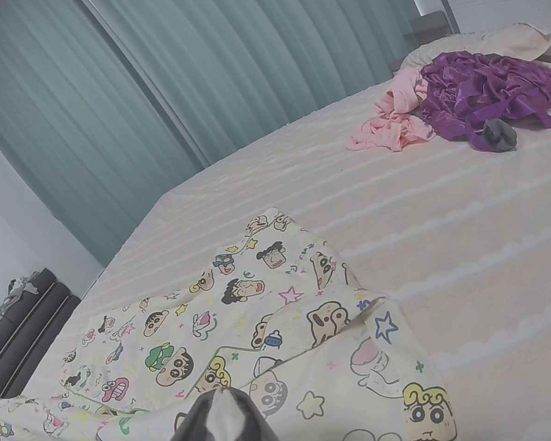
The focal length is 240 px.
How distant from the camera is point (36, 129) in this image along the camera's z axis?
1.367 metres

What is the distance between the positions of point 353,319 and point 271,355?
0.276ft

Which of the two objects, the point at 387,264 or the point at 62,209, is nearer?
the point at 387,264

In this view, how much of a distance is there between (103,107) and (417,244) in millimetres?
2003

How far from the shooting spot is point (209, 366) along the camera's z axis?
8.24 inches

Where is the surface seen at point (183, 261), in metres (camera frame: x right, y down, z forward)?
(-0.193, 0.085, 0.483)

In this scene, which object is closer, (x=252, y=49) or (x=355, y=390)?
(x=355, y=390)

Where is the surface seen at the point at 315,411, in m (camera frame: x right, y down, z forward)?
(0.039, 0.141, 0.151)

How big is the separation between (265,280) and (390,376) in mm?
192

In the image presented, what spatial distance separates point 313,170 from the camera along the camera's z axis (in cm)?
56.3

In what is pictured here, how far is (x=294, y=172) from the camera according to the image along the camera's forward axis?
2.016 ft

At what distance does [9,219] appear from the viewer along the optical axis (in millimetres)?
1278

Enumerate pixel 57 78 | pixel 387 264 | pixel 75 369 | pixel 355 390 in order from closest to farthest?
pixel 355 390 < pixel 387 264 < pixel 75 369 < pixel 57 78

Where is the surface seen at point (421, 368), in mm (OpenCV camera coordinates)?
(111, 97, 145)

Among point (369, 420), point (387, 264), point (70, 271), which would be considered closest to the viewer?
point (369, 420)

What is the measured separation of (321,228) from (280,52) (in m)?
1.446

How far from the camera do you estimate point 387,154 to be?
469 millimetres

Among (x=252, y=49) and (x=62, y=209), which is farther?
(x=62, y=209)

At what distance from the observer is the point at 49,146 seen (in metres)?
1.456

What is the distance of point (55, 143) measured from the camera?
1.458 m

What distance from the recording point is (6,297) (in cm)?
112.4

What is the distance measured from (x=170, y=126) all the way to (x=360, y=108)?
1.259 meters

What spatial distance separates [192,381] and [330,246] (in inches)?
8.94
